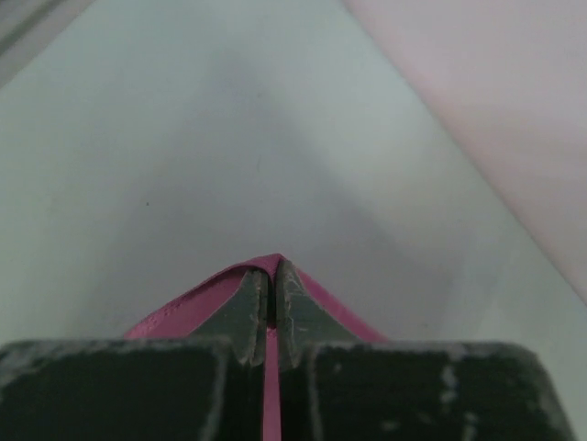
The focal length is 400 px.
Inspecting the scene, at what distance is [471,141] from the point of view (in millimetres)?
556

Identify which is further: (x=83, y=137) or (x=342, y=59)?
(x=342, y=59)

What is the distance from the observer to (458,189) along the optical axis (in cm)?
57.7

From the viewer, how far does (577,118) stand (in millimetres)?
448

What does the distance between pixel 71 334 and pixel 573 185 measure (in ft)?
1.996

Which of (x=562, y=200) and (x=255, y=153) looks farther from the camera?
(x=562, y=200)

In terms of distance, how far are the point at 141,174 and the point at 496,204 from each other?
529 millimetres

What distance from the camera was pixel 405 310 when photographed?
1.681ft

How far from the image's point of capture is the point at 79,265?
32.2 centimetres

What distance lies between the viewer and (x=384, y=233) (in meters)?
0.500

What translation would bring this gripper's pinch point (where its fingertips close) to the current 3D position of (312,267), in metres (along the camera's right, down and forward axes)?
(0.028, 0.034, 0.293)

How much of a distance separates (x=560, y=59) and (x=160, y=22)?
39.9 centimetres

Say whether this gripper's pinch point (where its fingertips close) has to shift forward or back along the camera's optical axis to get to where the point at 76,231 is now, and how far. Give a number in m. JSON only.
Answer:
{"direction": "forward", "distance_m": 0.174}

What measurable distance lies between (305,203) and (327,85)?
144mm

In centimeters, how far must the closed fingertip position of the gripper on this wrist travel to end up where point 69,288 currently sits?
24.9

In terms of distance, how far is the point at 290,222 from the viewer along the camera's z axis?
1.412 feet

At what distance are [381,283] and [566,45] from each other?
1.023 ft

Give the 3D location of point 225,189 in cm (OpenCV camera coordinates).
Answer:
(-6.9, -3.1, 39.3)

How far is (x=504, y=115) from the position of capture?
19.46 inches

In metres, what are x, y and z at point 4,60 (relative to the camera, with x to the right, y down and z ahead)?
(-0.232, -0.128, 0.306)

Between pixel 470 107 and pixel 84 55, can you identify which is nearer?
pixel 84 55

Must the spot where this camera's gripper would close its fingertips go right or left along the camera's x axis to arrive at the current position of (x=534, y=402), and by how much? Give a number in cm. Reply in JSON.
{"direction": "right", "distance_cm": 2.6}

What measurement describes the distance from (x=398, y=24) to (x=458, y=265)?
0.331 m

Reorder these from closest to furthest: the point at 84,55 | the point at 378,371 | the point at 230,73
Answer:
the point at 378,371 < the point at 84,55 < the point at 230,73

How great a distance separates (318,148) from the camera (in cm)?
45.4

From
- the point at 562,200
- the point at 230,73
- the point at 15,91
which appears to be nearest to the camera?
the point at 15,91

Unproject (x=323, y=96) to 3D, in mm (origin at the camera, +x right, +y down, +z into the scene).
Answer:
(34, -145, 462)
